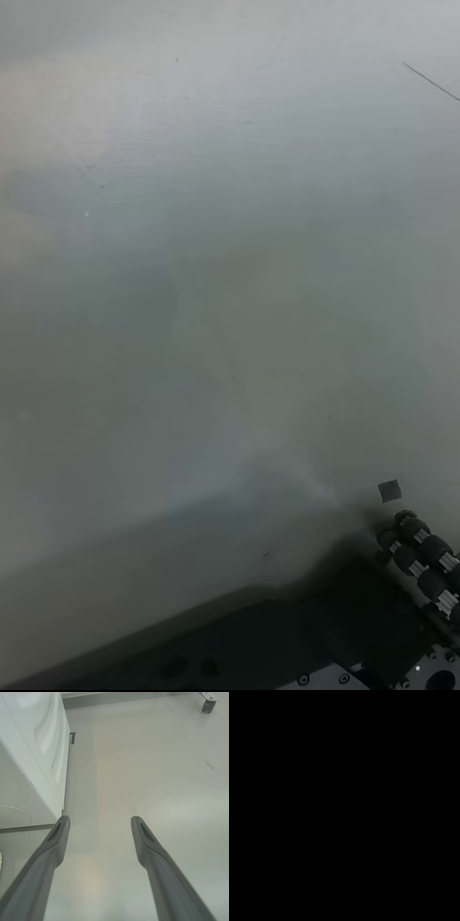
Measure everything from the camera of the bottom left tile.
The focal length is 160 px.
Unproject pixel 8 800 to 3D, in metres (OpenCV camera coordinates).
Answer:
(-0.187, -0.012, 0.252)

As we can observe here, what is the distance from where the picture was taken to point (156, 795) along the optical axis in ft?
1.40

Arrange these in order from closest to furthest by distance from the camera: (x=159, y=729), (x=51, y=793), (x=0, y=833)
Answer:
(x=51, y=793) → (x=0, y=833) → (x=159, y=729)

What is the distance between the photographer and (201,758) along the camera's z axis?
49.9 cm

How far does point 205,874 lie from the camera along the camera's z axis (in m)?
0.32

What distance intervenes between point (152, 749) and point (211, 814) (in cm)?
26.5

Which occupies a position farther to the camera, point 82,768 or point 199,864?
point 82,768

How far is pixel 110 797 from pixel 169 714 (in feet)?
1.53

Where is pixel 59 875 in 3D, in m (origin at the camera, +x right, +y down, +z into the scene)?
(-0.115, 0.145, 0.314)

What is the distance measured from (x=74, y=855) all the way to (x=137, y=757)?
35.3cm

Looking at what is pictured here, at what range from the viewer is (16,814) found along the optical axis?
11.65 inches

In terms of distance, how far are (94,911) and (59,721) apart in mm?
477

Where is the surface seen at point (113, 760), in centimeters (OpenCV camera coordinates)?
(-0.5, -14.9, 50.0)

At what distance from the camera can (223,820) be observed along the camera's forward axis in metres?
0.39

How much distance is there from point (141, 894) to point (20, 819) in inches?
11.35

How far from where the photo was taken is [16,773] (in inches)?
8.18

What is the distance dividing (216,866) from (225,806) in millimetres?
154

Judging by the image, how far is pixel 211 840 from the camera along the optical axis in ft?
1.18

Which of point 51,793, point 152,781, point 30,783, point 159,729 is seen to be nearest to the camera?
point 30,783

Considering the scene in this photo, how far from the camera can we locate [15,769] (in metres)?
0.20

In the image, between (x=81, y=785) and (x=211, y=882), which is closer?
(x=211, y=882)

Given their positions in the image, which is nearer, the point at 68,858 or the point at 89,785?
the point at 68,858

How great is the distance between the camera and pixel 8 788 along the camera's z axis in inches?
9.04
